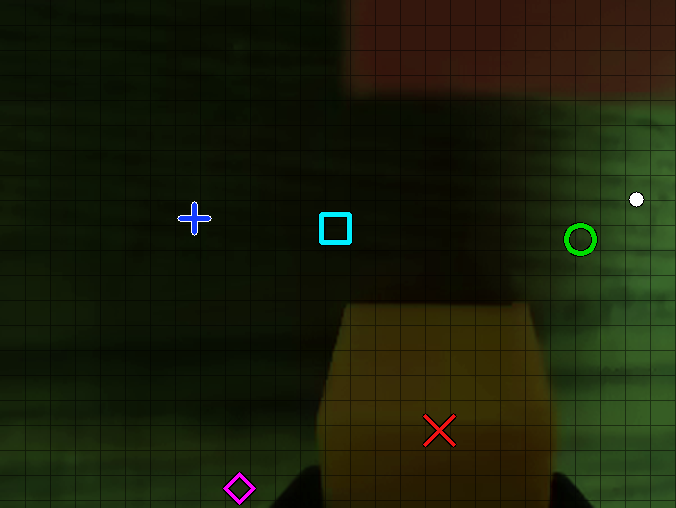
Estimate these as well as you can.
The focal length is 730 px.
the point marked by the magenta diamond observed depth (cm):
11.9
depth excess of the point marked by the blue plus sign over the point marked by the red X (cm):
2.5
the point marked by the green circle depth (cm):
9.7
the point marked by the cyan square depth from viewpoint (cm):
10.0
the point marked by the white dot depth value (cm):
9.4
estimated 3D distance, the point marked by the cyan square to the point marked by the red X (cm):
3.4
